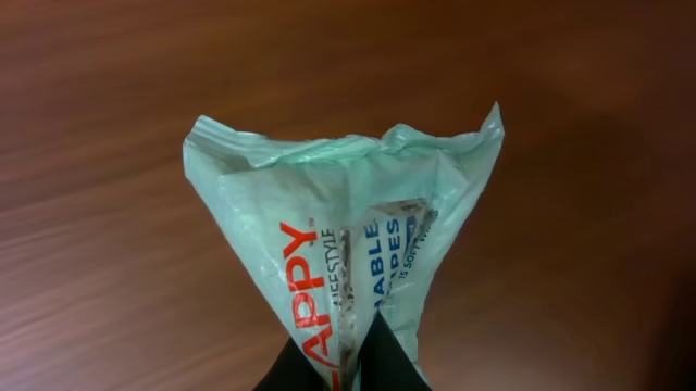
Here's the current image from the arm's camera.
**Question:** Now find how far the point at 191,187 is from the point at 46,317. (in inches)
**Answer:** approx. 3.3 in

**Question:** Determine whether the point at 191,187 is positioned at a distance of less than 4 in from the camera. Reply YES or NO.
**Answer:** NO

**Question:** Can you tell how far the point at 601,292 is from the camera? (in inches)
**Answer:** approx. 8.4 in

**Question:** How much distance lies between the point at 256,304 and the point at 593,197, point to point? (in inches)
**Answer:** approx. 8.5 in

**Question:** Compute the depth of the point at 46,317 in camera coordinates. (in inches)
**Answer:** approx. 6.2 in

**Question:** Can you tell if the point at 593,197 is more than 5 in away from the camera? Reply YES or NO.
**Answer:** YES

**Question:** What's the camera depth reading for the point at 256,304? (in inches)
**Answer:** approx. 6.9 in

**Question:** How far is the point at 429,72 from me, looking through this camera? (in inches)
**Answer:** approx. 8.6 in

